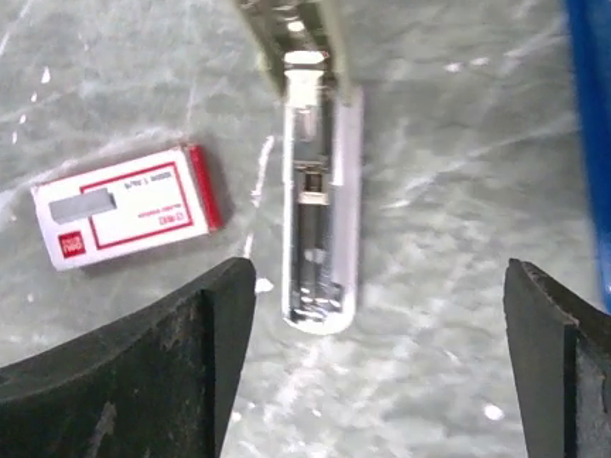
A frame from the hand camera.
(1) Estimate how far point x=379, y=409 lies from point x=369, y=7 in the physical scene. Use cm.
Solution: The 3D distance between point x=369, y=7 and point x=379, y=409 comes to 16.9 centimeters.
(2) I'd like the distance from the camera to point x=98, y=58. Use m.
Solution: The range from the camera to point x=98, y=58 is 0.273 meters.
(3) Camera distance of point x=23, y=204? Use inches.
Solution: The distance from the camera to point x=23, y=204 is 11.4 inches.
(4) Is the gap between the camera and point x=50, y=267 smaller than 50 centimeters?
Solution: yes
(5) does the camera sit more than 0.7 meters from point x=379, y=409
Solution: no
